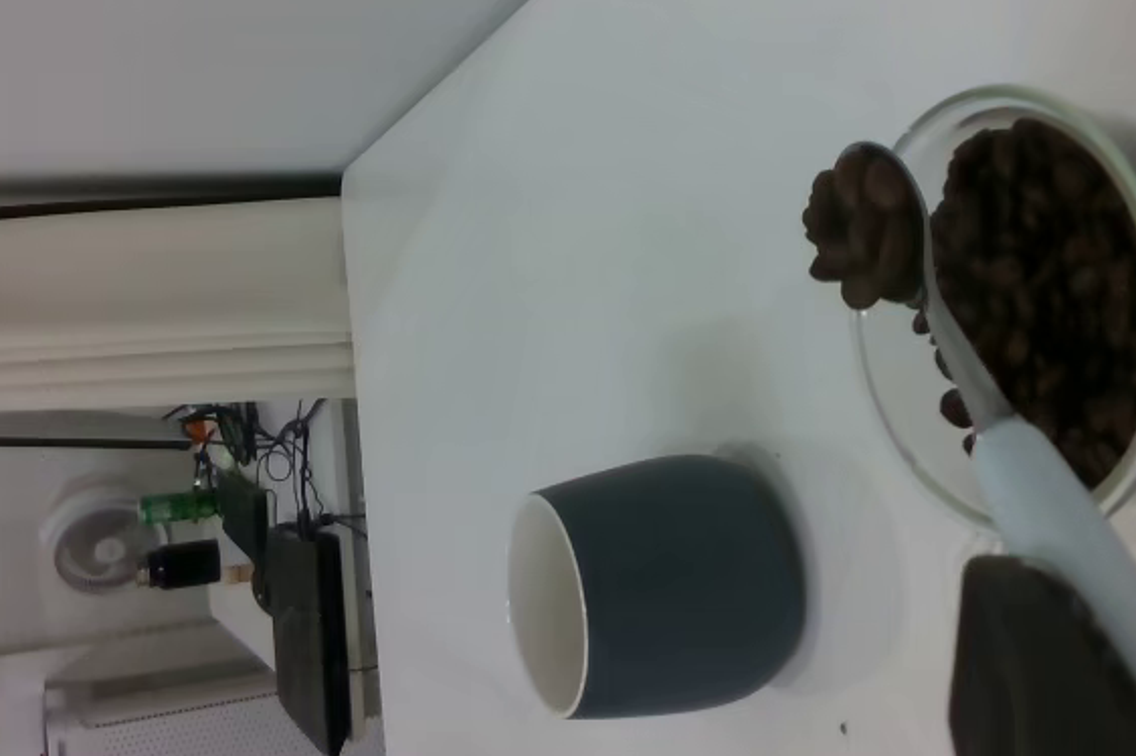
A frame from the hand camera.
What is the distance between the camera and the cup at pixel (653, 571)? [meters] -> Its depth is about 0.406 meters.
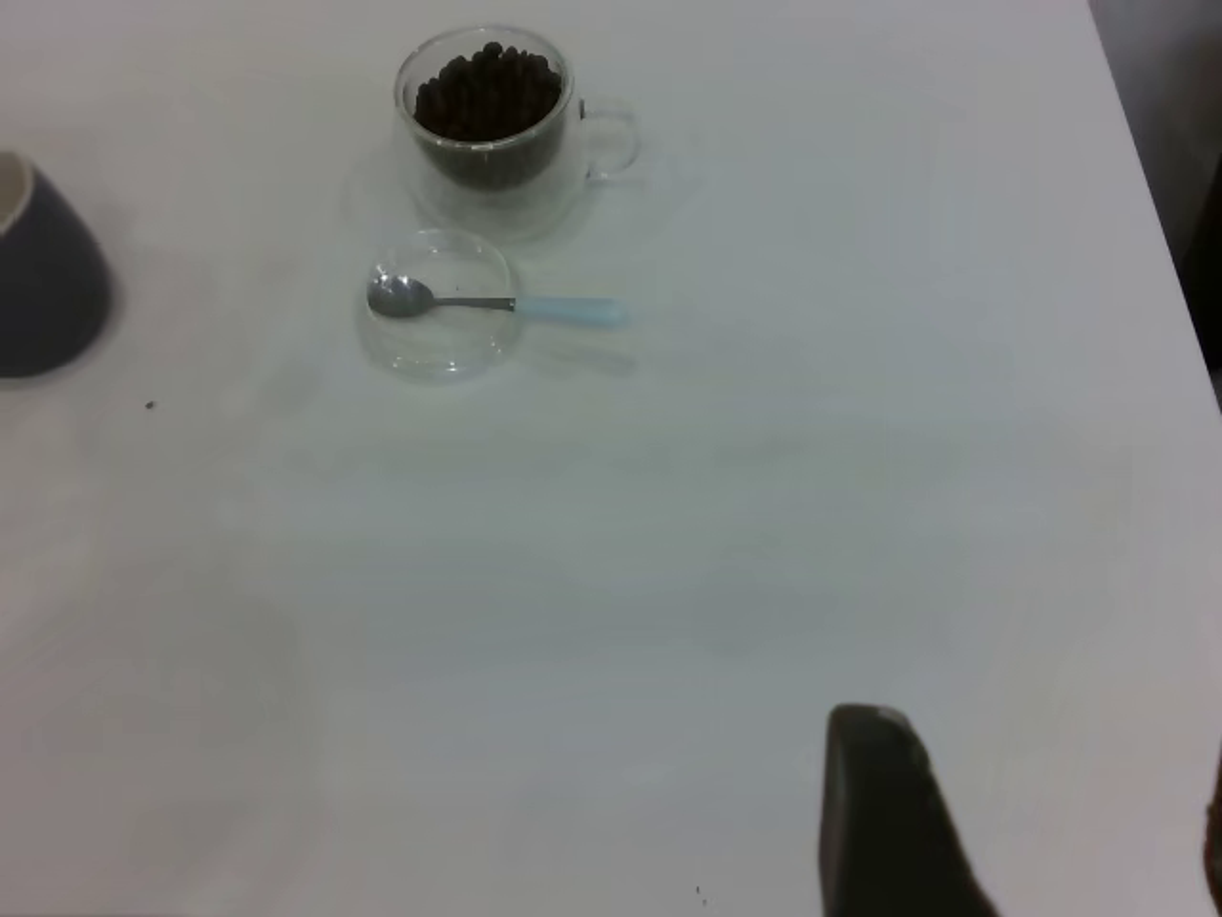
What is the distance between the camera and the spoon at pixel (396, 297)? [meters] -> Its depth is about 0.579 meters.
